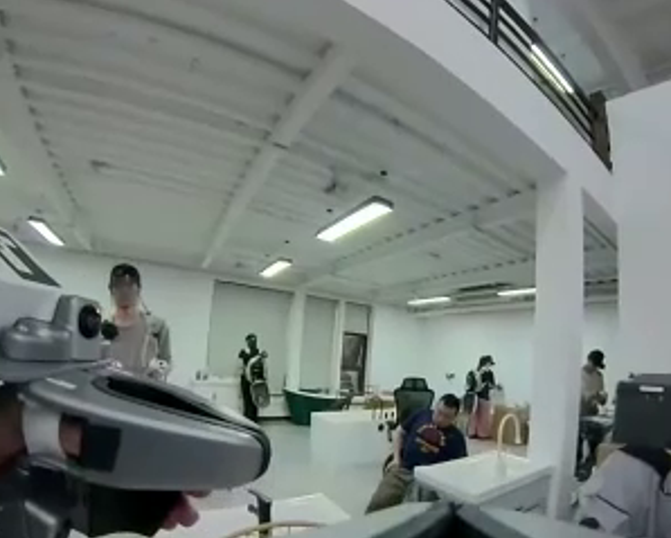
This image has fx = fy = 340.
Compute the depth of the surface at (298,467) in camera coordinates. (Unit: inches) Maybe 145.1 inches.
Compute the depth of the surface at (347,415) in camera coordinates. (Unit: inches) Maybe 163.1 inches.
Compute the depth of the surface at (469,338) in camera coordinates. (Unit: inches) Maybe 211.7 inches.
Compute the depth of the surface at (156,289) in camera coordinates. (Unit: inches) Maybe 205.8 inches.
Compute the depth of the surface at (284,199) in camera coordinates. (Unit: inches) Maybe 135.2 inches.
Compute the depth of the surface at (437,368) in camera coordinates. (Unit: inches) Maybe 218.6 inches.
